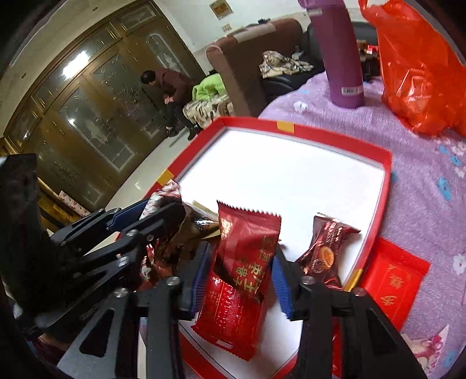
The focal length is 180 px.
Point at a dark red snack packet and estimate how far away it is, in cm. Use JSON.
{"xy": [242, 274], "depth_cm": 10.5}
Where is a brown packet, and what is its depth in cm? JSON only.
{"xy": [323, 256], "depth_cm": 11.2}
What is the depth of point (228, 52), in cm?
84.7
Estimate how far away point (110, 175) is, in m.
2.35
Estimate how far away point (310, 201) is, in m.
0.16
